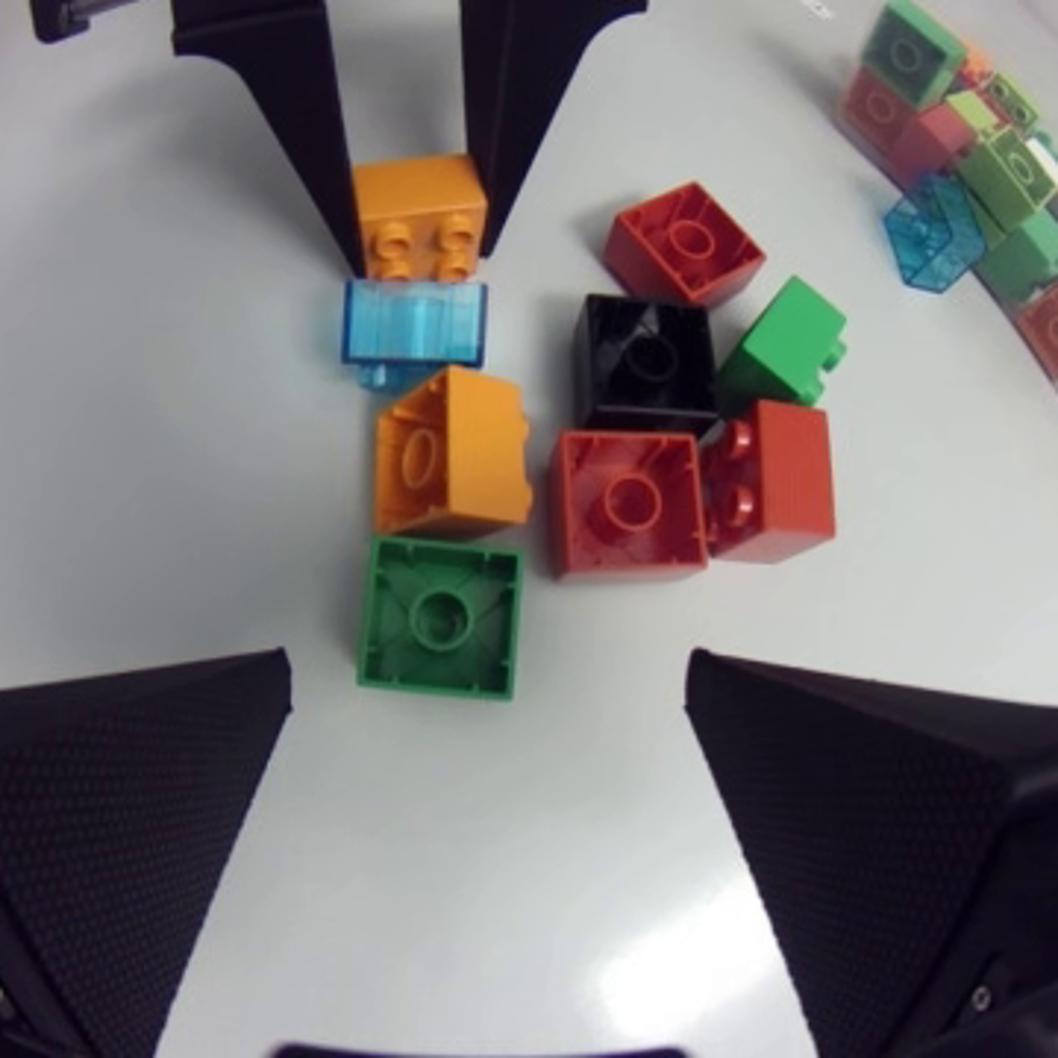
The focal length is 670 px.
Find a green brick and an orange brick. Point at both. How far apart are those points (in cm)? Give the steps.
Green brick: at (442, 586), depth: about 13.6 cm
Orange brick: at (415, 192), depth: about 15.4 cm
Gap across the image: about 9.4 cm
Depth gap = 15.4 - 13.6 = 1.8 cm
Distance = sqrt(gap across the image^2 + depth gap^2) = sqrt(9.4^2 + 1.8^2) = 9.6 cm
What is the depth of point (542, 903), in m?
0.138
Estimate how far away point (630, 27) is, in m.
0.227
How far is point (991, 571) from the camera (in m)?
0.171
